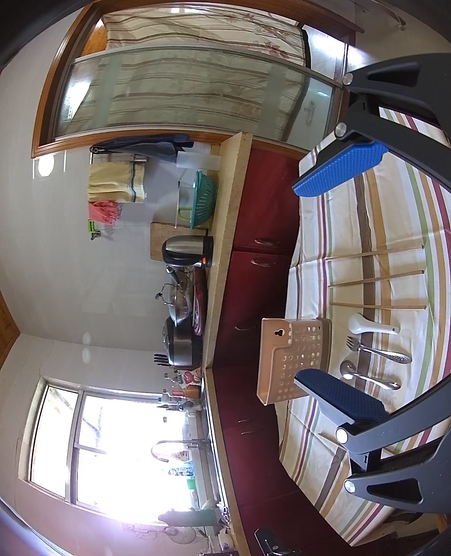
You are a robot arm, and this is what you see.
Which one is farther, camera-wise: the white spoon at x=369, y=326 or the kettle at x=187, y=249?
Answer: The kettle is further.
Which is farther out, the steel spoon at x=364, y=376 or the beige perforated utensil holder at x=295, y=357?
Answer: Probably the beige perforated utensil holder.
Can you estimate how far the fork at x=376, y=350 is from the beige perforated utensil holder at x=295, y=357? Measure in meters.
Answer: Around 0.166m, point to point.
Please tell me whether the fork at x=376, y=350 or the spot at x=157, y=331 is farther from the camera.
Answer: The spot at x=157, y=331 is deeper.
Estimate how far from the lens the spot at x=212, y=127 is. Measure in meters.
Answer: The spot at x=212, y=127 sits about 1.060m away.
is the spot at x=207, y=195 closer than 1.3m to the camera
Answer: Yes
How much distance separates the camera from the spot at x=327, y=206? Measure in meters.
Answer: 0.452m or so.
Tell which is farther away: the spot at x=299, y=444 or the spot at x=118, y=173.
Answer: Looks like the spot at x=118, y=173.
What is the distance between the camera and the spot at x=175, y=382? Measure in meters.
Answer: 1.346m.
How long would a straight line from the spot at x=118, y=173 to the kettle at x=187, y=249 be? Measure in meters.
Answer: Somewhere around 0.610m.
